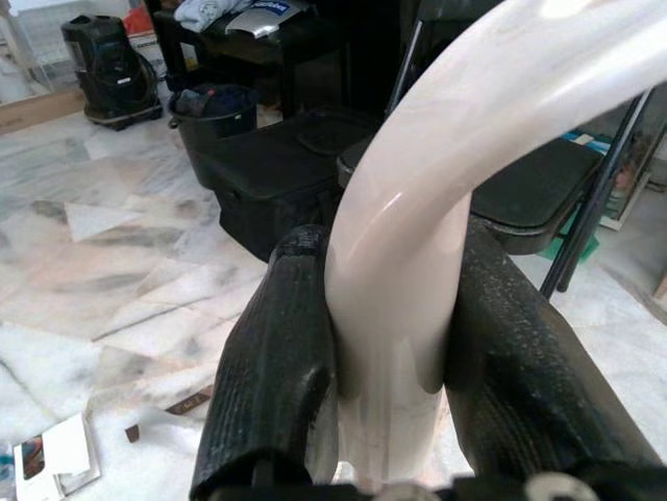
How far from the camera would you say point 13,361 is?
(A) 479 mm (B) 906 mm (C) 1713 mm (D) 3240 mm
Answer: B
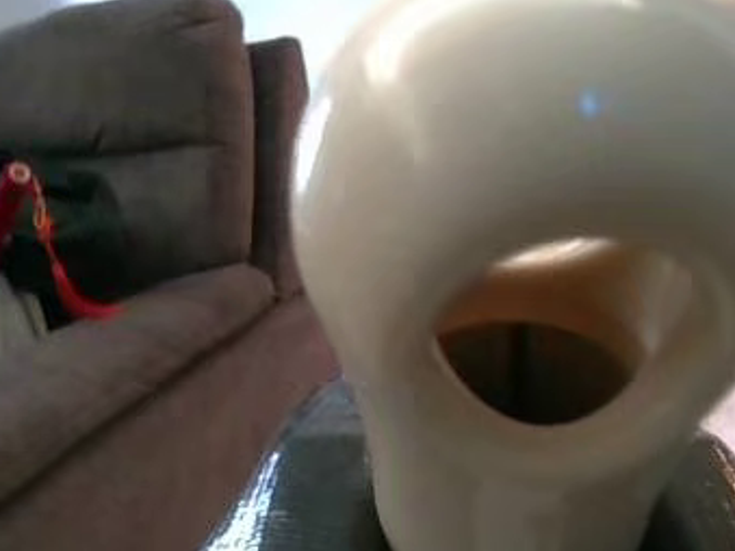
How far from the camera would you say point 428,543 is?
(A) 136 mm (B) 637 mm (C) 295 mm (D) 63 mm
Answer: D
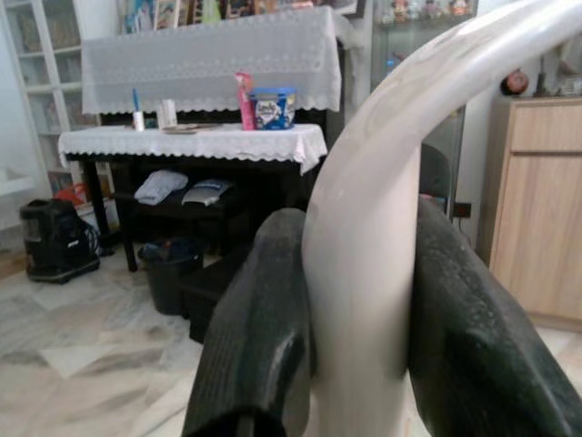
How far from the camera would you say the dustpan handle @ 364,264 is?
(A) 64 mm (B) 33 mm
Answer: A
